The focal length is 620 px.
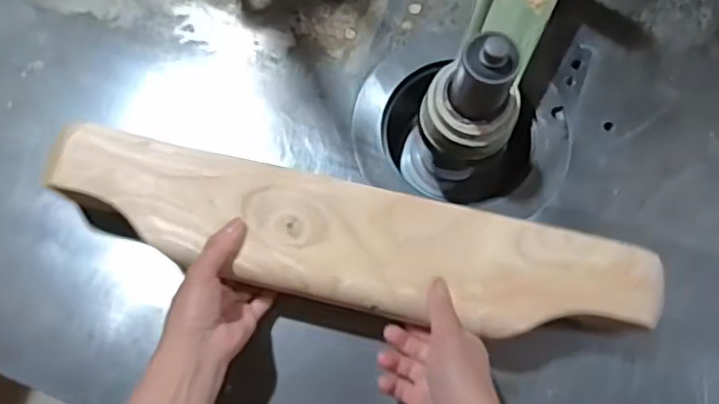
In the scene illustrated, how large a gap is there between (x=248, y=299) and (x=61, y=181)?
0.600 feet

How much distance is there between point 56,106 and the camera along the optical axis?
0.623m

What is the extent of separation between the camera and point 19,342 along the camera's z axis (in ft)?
1.816

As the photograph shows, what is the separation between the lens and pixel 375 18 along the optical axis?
2.150 ft

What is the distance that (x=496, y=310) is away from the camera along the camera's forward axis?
1.617 feet

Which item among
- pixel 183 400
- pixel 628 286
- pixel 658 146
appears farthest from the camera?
pixel 658 146

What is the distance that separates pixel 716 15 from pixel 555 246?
35.9 cm

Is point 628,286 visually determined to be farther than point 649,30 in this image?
No

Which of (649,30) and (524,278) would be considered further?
(649,30)

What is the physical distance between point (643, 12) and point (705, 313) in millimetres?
319

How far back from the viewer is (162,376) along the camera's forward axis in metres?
0.445

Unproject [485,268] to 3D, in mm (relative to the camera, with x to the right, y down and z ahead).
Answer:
(102, 54, 503)

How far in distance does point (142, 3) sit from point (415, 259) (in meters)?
0.408

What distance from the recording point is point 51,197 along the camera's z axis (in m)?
0.597

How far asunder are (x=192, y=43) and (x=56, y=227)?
0.231m

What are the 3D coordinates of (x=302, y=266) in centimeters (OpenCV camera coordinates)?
(-4.7, 5.3, 50.6)

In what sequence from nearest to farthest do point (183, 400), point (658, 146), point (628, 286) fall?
point (183, 400)
point (628, 286)
point (658, 146)

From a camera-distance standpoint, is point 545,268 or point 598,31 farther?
point 598,31

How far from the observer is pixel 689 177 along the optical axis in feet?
1.977

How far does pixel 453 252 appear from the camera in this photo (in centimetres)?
50.5

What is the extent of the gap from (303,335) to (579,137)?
33.5 centimetres

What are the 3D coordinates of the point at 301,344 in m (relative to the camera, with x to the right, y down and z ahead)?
(-0.052, 0.129, 0.556)

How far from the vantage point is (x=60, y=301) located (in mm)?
564
